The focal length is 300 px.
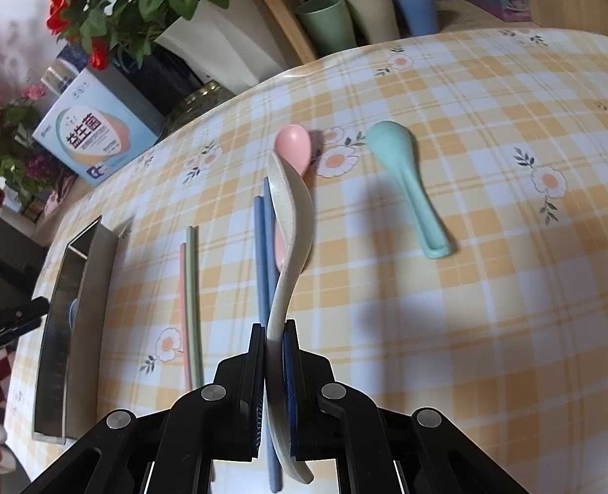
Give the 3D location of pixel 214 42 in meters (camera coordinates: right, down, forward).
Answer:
(-0.111, -0.277, 0.328)

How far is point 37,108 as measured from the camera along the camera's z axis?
0.680 m

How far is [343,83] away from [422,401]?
0.328 meters

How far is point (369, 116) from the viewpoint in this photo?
27.2 cm

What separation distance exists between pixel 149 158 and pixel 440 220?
1.547 ft

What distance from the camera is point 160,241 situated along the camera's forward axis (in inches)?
12.13

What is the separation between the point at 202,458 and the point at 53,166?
3.822 ft

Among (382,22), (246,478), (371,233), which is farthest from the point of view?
(382,22)

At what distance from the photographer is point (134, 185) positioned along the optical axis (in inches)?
16.99

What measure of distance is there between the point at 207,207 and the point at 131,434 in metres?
0.266

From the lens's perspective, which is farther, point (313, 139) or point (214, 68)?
point (214, 68)

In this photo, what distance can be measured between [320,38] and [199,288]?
362 millimetres

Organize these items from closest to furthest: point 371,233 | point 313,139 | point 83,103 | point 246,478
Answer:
1. point 246,478
2. point 371,233
3. point 313,139
4. point 83,103

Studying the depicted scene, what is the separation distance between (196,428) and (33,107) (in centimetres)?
122.1

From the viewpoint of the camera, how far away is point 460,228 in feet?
0.583

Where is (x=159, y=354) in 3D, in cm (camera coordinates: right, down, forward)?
(-12.0, 9.1, 22.3)

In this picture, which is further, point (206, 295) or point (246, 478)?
point (206, 295)

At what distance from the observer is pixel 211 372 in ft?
0.640

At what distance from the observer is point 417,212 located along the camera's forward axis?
191mm

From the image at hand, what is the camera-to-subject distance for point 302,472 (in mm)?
98

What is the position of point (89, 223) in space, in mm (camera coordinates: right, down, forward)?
(-396, -50, 462)

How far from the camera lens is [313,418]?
0.226ft

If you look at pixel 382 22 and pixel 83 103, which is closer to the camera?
pixel 382 22
